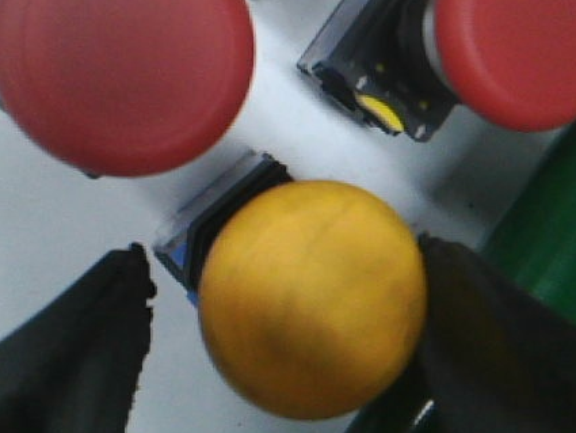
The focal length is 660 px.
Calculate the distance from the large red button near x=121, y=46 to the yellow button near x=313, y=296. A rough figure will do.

The distance is about 5 cm.

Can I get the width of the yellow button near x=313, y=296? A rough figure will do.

Maybe 4 cm.

